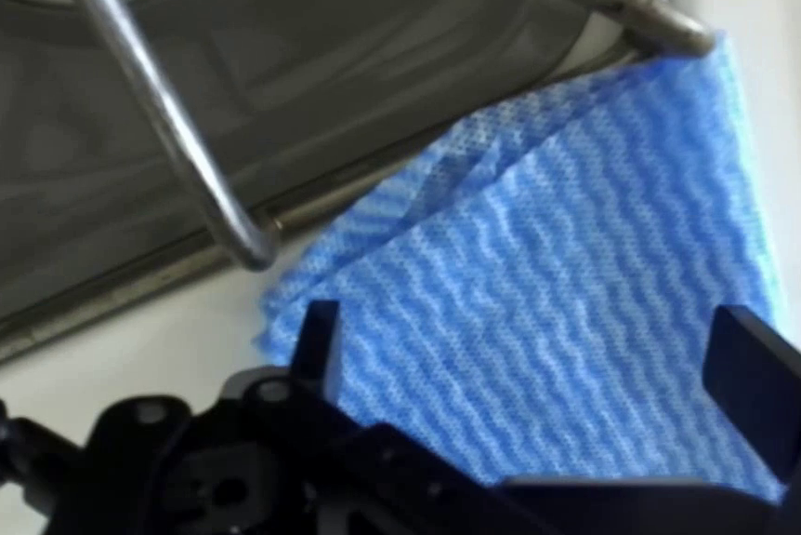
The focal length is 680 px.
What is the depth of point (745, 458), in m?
0.20
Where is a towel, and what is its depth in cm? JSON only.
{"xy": [532, 267], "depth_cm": 16.7}
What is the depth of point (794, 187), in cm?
17.7
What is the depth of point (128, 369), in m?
0.17
